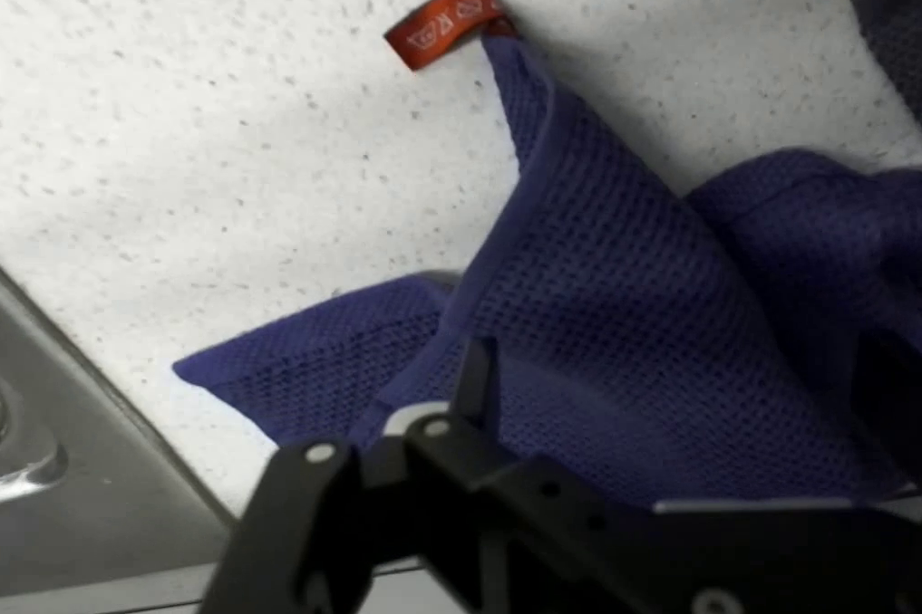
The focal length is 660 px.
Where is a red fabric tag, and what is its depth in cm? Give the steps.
Position in the image: (448, 27)
Opposite edges: (390, 45), (503, 5)
Size in pixels = sqrt((503 - 390)^2 + (45 - 5)^2) = 120 px
True size: about 3.3 cm
Distance from the camera = focal length * true size / size in pixels = 660 * 3.3 / 120 = 18.1 cm
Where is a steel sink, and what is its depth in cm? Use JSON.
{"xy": [111, 501], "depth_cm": 30.7}
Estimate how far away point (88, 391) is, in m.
0.264
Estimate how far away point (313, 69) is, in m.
0.185
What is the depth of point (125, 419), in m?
0.273
